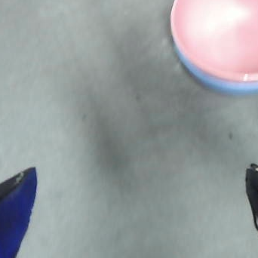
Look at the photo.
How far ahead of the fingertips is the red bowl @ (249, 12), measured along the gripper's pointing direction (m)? Approximately 0.325 m.
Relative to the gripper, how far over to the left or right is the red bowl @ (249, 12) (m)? Should be 0.133 m to the right.
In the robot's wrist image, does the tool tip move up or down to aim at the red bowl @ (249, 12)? Looks like up.
